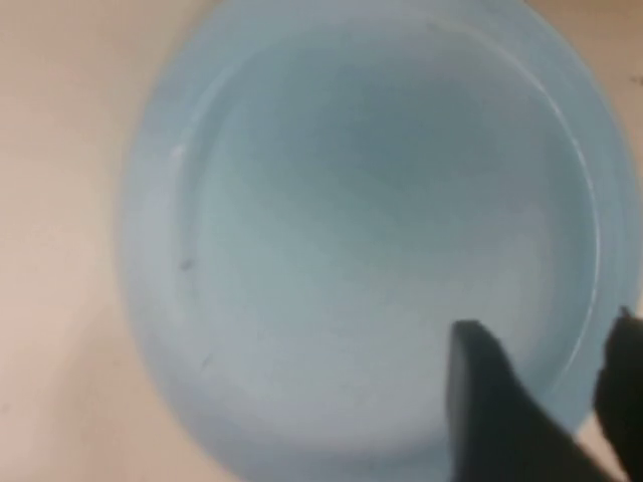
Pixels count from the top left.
Question: How far into the scene is the plate at (372, 231), counting from the camera? Answer in a sentence.
Answer: That's 223 mm.

Question: Which is closer to where the photo was taken from, point (145, 167) or point (561, 75)? Tell me briefly.
Answer: point (561, 75)

Question: How far from the camera would you say point (492, 271) is? Answer in a sentence.
Answer: I'd estimate 201 mm.

Question: Relative to the camera, is point (303, 242) nearer than point (516, 122)?
Answer: nope

